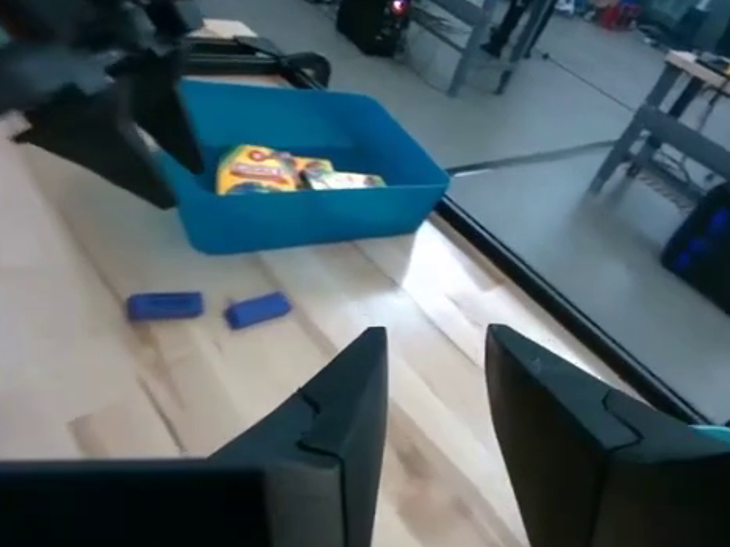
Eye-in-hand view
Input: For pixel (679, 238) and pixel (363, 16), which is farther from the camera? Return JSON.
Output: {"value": "pixel (363, 16)"}
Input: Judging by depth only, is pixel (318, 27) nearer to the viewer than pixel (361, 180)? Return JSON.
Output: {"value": false}
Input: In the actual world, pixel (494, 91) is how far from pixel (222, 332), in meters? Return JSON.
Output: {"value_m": 3.80}
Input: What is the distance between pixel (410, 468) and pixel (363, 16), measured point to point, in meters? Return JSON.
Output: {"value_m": 3.56}
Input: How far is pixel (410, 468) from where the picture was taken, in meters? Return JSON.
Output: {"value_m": 0.34}
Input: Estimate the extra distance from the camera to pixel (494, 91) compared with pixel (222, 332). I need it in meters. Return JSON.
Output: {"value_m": 3.37}
